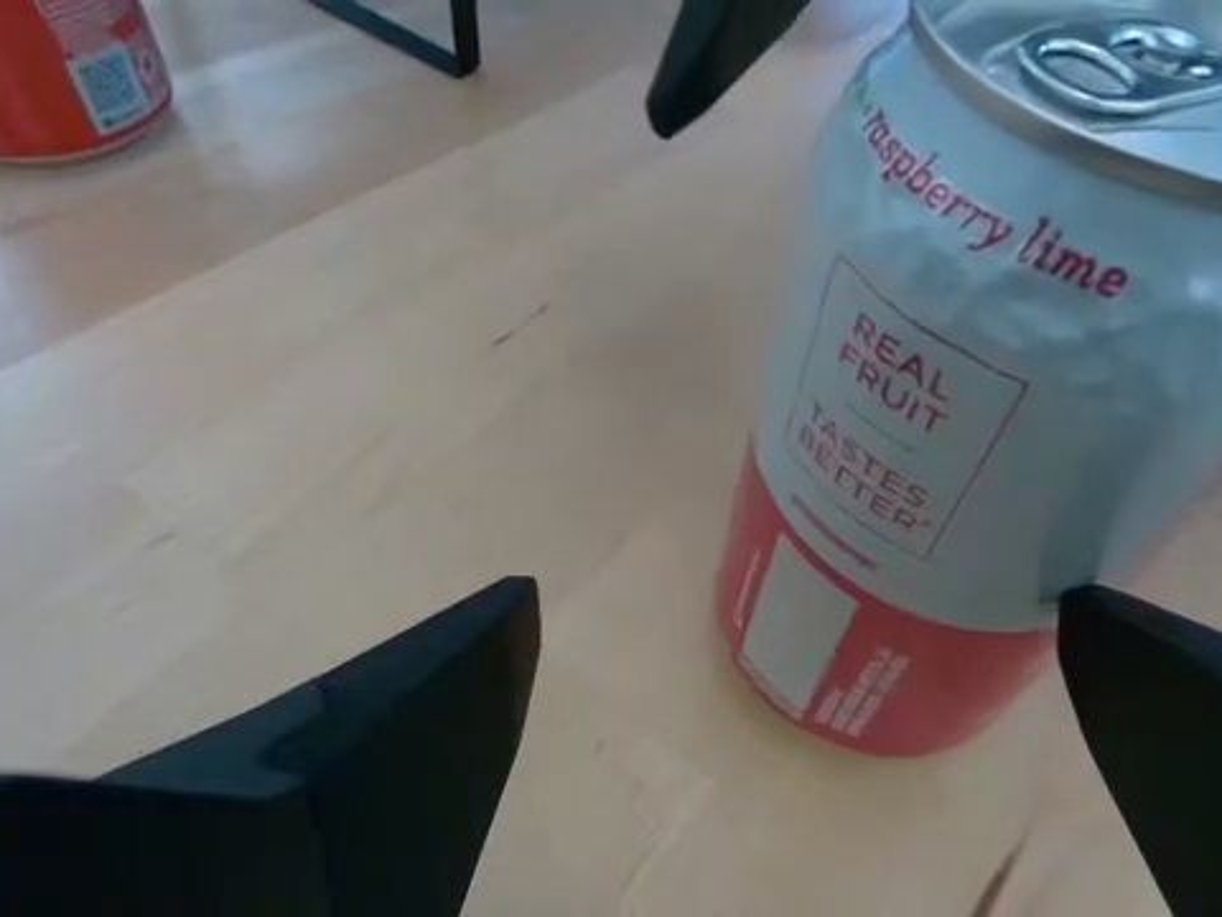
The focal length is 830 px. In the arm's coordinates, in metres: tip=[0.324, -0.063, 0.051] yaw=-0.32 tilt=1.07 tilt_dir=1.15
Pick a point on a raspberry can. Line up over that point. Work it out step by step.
Raspberry can: at (1045, 383)
Where the gripper would land: (718, 774)
Error right in the image ~ 0.015 m
Error up in the image ~ 0.003 m
Image right, in the arm's axes = (cos(yaw), sin(yaw)) = (cos(-0.32), sin(-0.32)) = (0.949, -0.315)
Image up, in the arm's axes = (-sin(yaw), cos(yaw)) = (0.315, 0.949)
Move = error right * image right + error up * image up = 0.015 * (0.949, -0.315) + 0.003 * (0.315, 0.949) = (0.015, -0.002) m
Target = tip + move = (0.324, -0.063) + (0.015, -0.002) = (0.339, -0.065) m
Length of the move = sqrt(0.015**2 + (-0.002)**2) = 0.015 m
Lined up before moving (within 0.02 m)? 0.015 < 0.02, so yes
